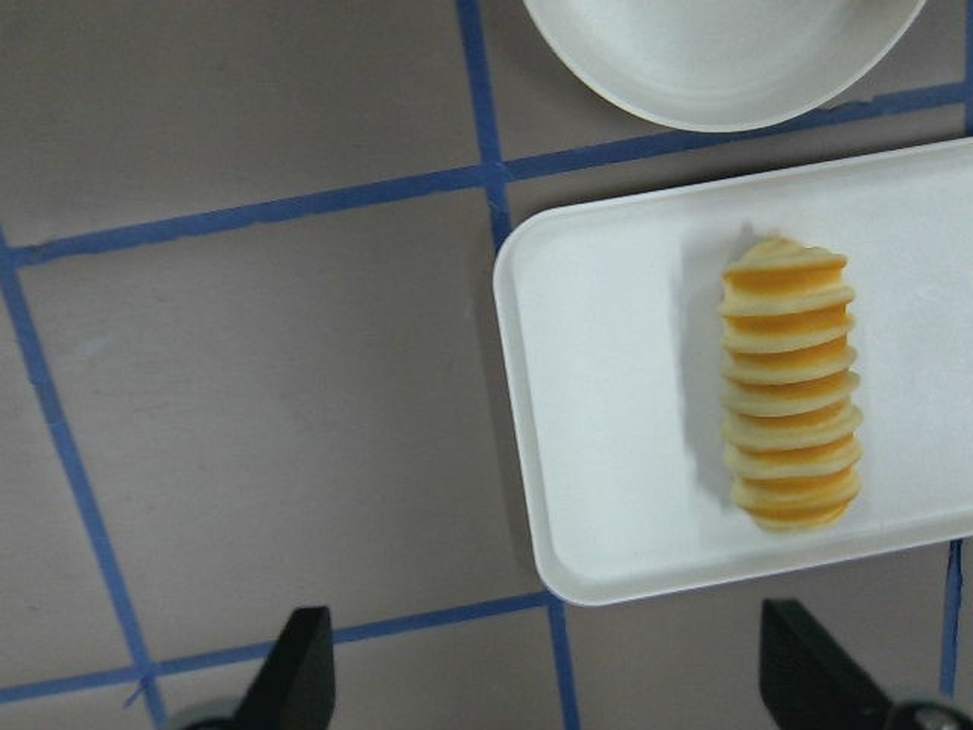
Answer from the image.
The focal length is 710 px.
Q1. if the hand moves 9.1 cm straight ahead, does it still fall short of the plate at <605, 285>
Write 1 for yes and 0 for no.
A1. 1

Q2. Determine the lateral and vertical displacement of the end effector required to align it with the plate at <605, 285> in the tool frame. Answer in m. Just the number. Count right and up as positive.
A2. [0.046, 0.076]

